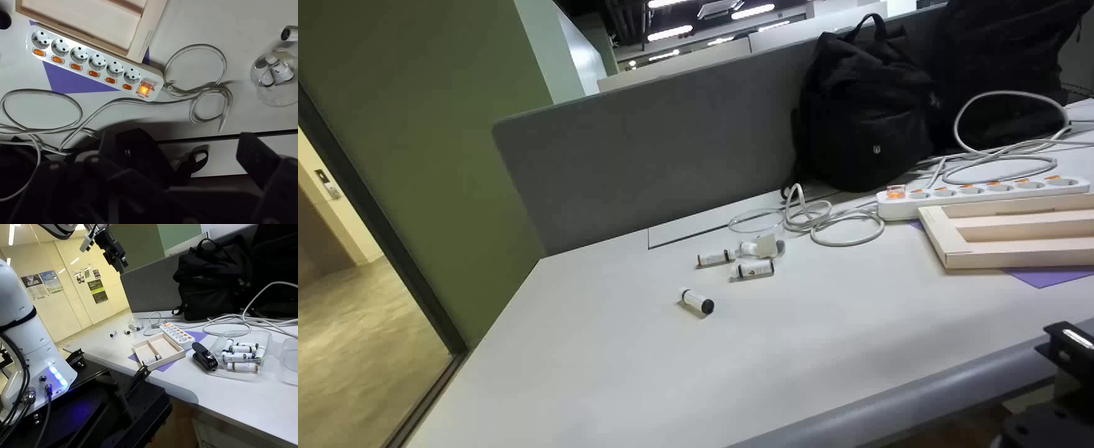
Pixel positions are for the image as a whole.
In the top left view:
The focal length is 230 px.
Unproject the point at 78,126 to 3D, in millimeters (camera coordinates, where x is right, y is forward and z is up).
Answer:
(-205, 649, -43)

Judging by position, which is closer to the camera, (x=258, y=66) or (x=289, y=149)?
(x=258, y=66)

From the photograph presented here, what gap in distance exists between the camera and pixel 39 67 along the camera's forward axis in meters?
0.546

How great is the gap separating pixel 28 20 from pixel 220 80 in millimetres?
462

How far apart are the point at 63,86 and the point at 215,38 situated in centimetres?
38.5

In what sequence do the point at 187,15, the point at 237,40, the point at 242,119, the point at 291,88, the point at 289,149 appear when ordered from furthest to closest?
the point at 289,149, the point at 242,119, the point at 291,88, the point at 237,40, the point at 187,15

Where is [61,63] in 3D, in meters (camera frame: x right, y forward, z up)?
(-0.198, 0.505, 0.110)

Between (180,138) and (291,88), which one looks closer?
(291,88)

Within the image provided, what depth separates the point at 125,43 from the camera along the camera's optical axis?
20.17 inches

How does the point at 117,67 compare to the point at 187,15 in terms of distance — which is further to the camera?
the point at 117,67

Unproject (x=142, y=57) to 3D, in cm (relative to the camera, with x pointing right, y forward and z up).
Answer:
(-1.6, 50.5, 12.1)

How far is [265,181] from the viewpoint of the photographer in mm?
135

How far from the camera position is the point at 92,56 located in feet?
1.658

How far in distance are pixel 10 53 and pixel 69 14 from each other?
18.1 cm

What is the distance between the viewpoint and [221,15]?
49.0 cm

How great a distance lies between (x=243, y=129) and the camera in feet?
2.174

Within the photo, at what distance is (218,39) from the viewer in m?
0.519

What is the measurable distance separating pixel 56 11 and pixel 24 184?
503 mm

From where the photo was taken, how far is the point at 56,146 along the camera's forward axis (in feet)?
2.262

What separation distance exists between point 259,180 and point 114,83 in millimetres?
435

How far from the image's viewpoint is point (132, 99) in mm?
600

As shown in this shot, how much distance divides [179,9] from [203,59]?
0.413ft

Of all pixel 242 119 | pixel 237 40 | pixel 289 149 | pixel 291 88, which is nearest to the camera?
pixel 237 40
